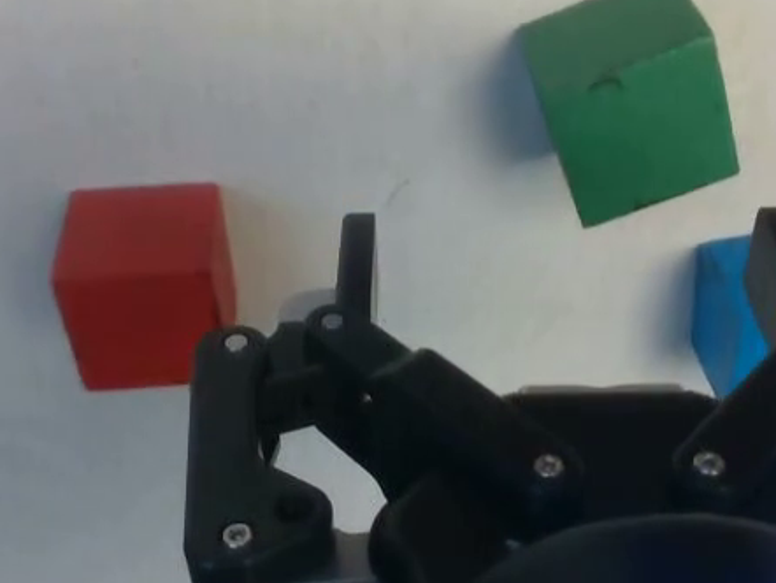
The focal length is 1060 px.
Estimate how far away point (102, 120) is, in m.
0.35
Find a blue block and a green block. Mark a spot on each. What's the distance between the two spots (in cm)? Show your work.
Blue block: pixel (722, 306), depth ≈ 38.9 cm
Green block: pixel (627, 97), depth ≈ 30.8 cm
Difference in the image plane ≈ 7.4 cm
Depth difference = 38.9 − 30.8 = 8.1 cm
Distance = √(difference in the image plane² + depth difference²) = √(7.4² + 8.1²) = 11.0 cm
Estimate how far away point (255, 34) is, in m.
0.34
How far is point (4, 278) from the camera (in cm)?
38.6
